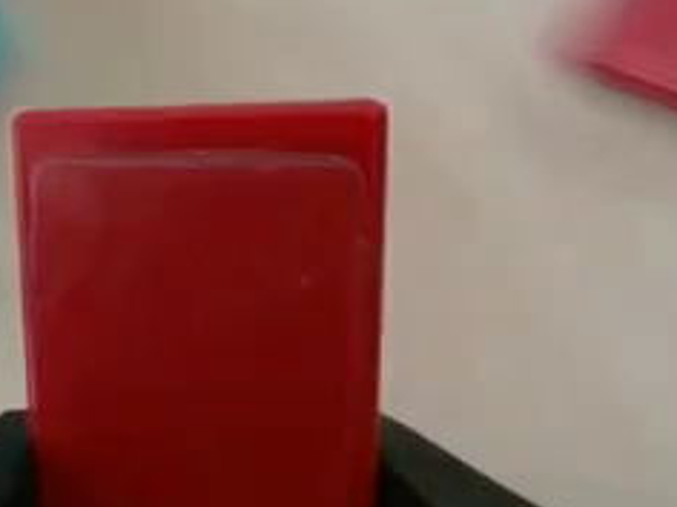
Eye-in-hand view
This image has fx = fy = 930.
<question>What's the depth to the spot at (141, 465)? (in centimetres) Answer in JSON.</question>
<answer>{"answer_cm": 8.7}</answer>
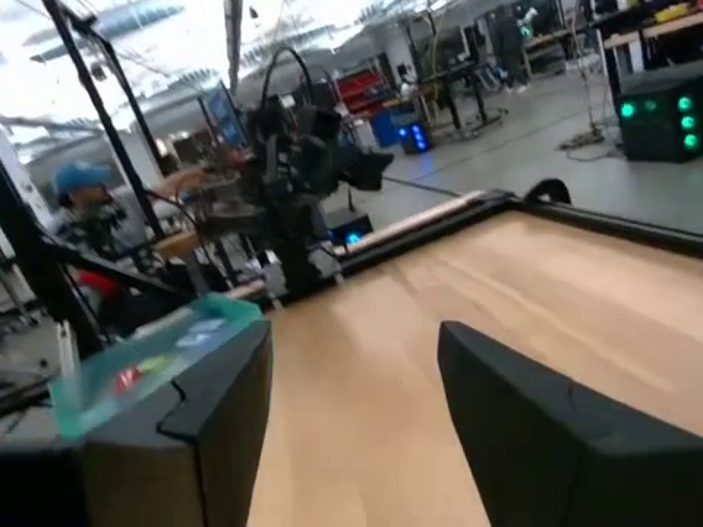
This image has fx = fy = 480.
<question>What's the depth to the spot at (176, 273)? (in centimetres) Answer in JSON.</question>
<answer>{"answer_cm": 212.1}</answer>
